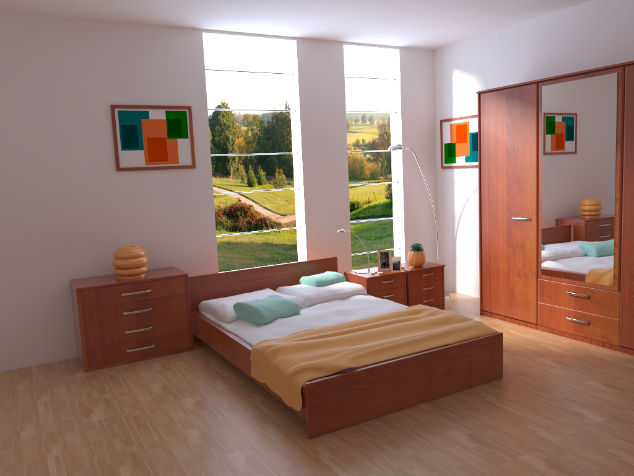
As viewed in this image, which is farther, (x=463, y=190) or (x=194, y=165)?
(x=463, y=190)

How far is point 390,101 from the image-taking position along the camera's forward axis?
5.84 m

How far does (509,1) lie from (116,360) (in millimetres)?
4035

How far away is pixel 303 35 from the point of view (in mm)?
4983

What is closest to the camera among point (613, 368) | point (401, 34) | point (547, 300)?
point (613, 368)

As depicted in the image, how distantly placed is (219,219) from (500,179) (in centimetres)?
366

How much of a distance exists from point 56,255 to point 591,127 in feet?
13.3

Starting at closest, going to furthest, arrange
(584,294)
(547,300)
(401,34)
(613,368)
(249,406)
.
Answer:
1. (249,406)
2. (613,368)
3. (584,294)
4. (547,300)
5. (401,34)

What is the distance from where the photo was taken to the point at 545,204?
4.30 m

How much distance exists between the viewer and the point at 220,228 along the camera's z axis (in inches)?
277

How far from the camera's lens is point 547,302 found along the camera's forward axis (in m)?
4.39

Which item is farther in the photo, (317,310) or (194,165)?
(194,165)

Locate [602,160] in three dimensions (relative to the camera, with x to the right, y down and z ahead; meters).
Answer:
(2.00, -0.55, 3.86)

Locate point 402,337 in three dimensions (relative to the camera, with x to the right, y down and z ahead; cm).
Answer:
(53, 61, 338)

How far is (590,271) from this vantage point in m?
4.02

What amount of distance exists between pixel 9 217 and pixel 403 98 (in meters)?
3.80

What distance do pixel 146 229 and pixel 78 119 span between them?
0.99 metres

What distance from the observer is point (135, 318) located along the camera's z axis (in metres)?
4.13

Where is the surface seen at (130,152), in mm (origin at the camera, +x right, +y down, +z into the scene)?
(-1489, -686, 4395)

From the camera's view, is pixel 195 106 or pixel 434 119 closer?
pixel 195 106

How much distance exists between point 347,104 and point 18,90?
14.4ft

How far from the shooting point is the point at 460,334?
343 centimetres

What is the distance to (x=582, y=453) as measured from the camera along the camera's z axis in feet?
8.45
